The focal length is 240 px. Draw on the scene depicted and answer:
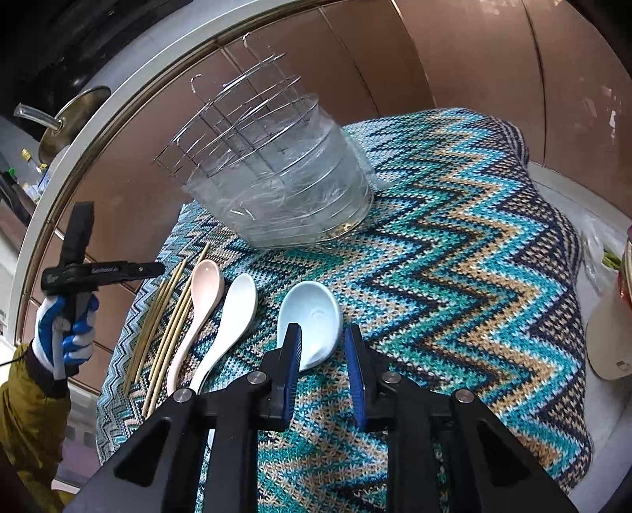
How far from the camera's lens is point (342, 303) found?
6.01 inches

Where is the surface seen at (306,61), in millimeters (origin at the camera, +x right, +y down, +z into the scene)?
(-37, -516, 440)

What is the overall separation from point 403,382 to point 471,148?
0.206 m

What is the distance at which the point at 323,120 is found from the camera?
127 mm

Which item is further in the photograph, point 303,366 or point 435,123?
point 435,123

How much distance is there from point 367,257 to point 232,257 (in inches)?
6.14

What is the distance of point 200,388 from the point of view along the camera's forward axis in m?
0.160

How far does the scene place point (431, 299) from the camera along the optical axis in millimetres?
125

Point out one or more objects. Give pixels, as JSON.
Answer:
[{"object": "clear holder", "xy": [292, 189]}]

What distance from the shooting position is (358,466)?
0.091 m

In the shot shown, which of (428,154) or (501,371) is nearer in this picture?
(501,371)

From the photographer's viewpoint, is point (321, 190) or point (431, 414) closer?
point (431, 414)

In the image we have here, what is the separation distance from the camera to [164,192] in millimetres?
445

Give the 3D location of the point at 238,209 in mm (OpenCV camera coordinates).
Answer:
(-63, -45, 173)

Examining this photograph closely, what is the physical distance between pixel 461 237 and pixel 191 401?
0.526 feet

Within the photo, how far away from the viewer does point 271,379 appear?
0.080 metres

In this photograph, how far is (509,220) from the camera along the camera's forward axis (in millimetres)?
120

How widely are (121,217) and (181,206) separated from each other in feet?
0.505
